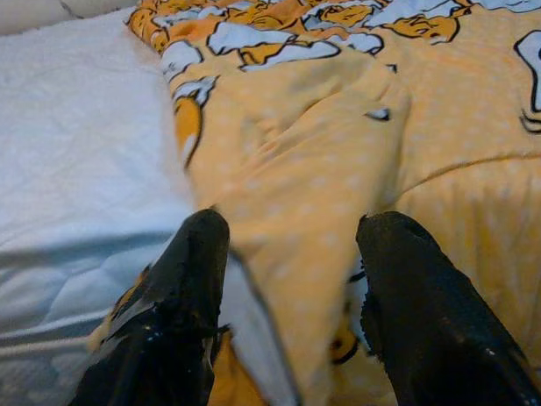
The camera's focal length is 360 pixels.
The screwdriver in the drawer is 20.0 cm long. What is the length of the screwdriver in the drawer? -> 20.0 cm
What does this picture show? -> Two black gripper fingers are open over a yellow-orange blanket with cartoon prints, which lies next to a white quilted surface.
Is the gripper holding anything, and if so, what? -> Nothing clearly gripped; jaws open
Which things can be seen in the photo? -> A yellow-orange cartoon-print blanket, a white quilted surface and two black gripper fingers.
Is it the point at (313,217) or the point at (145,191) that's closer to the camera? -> point at (313,217)
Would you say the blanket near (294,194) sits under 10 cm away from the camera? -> Nope.
